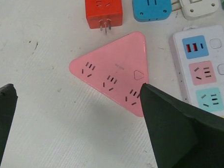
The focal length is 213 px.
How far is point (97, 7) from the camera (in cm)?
34.1
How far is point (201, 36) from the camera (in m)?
0.33
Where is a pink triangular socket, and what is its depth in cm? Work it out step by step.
Location: (113, 71)
Edge pixels: (103, 94), (142, 34)
Apparent size = sqrt((142 - 103)**2 + (94 - 34)**2) = 72 px
Real size ~ 11.4 cm
Distance from the camera = focal length * real size / apparent size = 213 * 11.4 / 72 = 33.7 cm
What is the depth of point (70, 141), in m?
0.37
